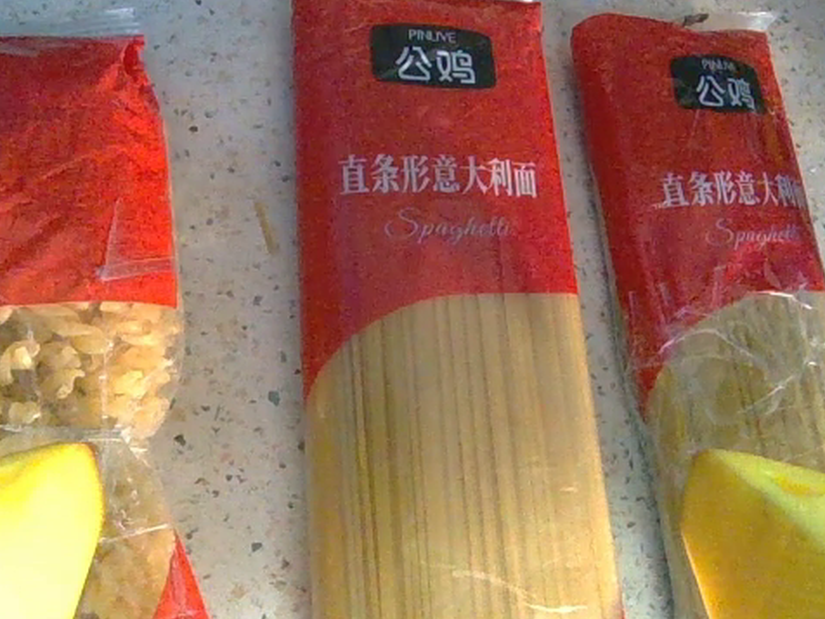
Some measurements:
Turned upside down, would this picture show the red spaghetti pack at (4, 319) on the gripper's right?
yes
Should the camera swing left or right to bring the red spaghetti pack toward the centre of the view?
left
